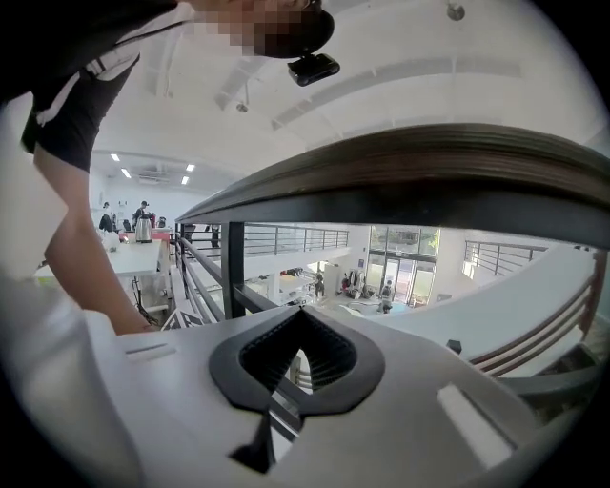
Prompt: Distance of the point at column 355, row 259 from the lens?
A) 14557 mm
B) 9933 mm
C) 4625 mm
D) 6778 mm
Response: D

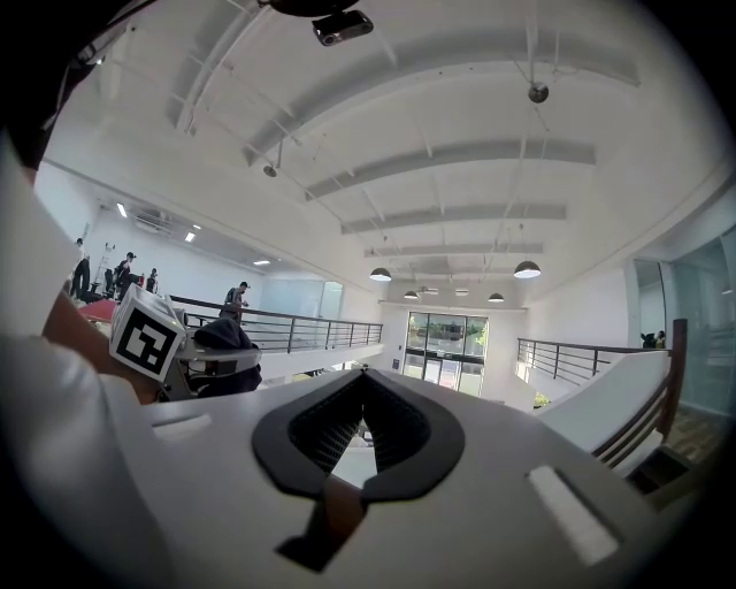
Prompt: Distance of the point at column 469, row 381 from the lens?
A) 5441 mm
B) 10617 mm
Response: A

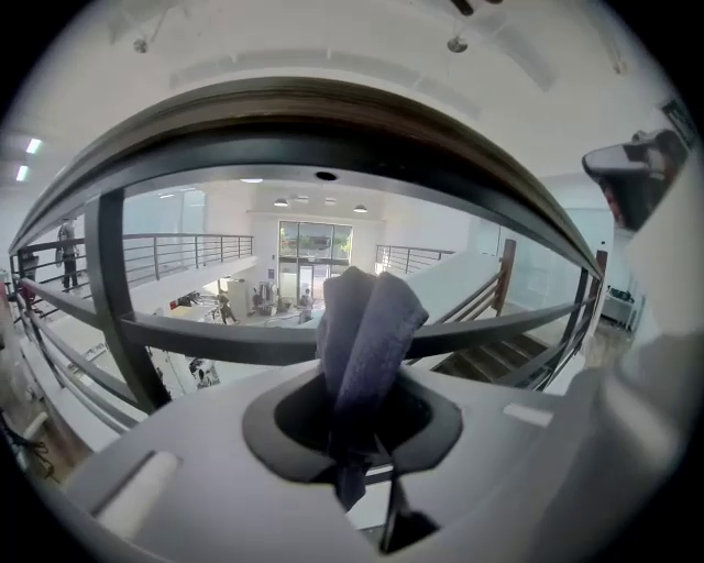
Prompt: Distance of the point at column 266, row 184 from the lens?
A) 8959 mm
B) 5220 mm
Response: B

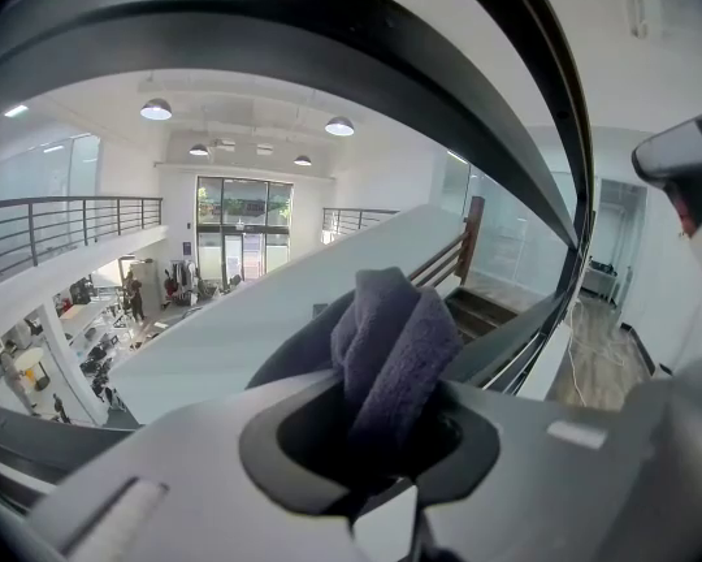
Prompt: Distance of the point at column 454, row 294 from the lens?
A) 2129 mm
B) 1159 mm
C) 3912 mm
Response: A

